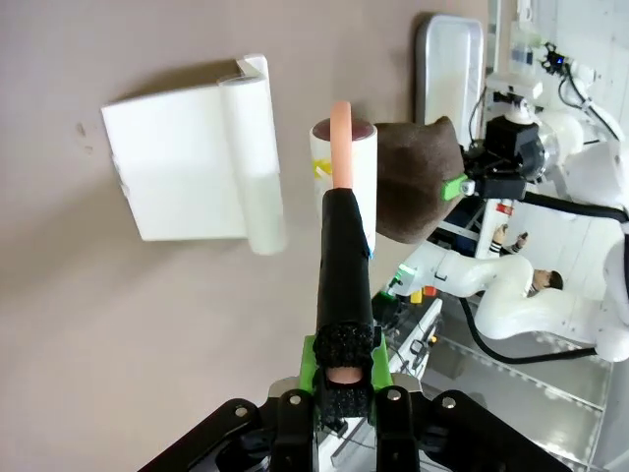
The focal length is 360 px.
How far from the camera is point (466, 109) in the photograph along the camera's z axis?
699 mm

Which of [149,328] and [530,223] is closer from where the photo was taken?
[149,328]

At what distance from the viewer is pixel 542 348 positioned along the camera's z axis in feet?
9.769

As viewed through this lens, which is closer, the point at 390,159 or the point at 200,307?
the point at 200,307

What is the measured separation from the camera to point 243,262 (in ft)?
1.135

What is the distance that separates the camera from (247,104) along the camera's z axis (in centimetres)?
17.3

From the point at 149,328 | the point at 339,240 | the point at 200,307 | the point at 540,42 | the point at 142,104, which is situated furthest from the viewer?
the point at 540,42

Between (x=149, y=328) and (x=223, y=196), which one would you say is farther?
(x=149, y=328)

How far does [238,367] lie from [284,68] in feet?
1.076

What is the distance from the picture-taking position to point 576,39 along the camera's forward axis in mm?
2136

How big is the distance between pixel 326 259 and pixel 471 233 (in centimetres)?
217.7

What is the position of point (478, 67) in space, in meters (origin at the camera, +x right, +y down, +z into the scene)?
(0.346, -0.369, 0.643)

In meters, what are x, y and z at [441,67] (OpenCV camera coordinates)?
(0.219, -0.301, 0.543)

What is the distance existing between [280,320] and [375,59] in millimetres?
344

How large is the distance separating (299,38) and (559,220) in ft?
12.124

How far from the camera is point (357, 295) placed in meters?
0.121

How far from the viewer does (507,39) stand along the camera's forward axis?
1.483 m

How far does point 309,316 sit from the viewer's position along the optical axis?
0.482 m

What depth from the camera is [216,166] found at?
0.207 meters

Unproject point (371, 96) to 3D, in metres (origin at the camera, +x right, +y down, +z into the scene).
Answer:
(0.071, -0.180, 0.418)

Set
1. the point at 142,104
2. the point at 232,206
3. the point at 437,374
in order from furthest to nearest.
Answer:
the point at 437,374 → the point at 232,206 → the point at 142,104

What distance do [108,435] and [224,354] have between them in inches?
6.17

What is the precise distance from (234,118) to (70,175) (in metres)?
0.117
